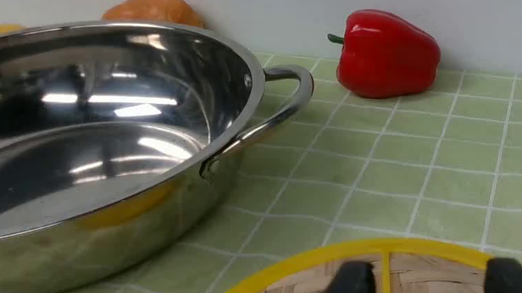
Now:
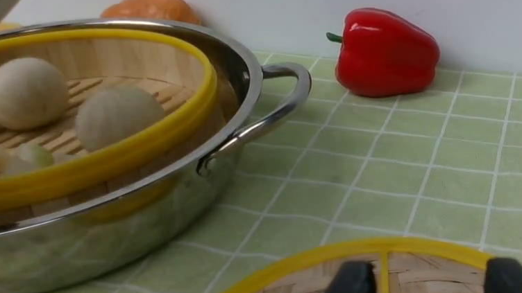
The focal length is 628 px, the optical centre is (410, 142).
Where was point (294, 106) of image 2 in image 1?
[297, 109]
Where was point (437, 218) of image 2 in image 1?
[438, 219]
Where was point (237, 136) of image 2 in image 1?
[240, 139]
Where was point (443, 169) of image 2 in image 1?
[444, 170]
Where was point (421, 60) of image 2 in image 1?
[422, 61]
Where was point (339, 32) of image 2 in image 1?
[340, 34]
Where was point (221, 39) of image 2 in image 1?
[223, 41]
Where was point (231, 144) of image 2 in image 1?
[234, 146]
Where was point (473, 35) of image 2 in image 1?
[474, 37]
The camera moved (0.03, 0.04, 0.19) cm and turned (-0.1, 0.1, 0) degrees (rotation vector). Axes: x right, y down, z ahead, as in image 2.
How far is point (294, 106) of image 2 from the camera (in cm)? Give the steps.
Match in image 1: (297, 109)
Lens distortion: small
Without the rotation = (297, 109) rotated by (0.1, -0.1, 0) degrees = (296, 108)
Shift in x = 296 - 294 = 2 px, too small to triangulate
Depth by eye ≈ 39.8 cm
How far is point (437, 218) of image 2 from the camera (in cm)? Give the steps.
Match in image 1: (438, 219)
Lens distortion: small
Without the rotation = (438, 219) rotated by (0.1, -0.1, 0) degrees = (437, 218)
Shift in x = 437 - 437 = 0 px, too small to triangulate
Depth by eye ≈ 39.9 cm
